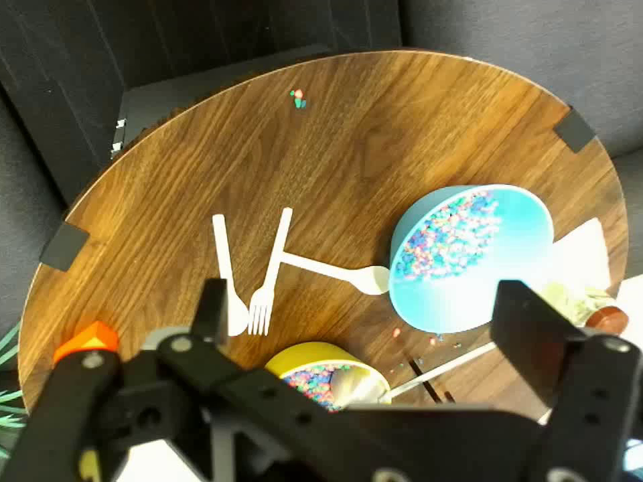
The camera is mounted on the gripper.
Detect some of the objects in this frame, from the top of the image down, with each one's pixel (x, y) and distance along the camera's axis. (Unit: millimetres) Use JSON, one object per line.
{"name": "light blue bowl", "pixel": [520, 250], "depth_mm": 541}
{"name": "white plastic spoon", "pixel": [370, 280], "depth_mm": 551}
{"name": "white plastic fork", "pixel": [262, 300], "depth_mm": 539}
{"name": "clear plastic bottle", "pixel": [593, 308], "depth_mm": 606}
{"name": "orange plastic object", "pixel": [609, 319], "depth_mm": 591}
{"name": "yellow bowl", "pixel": [362, 383], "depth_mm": 560}

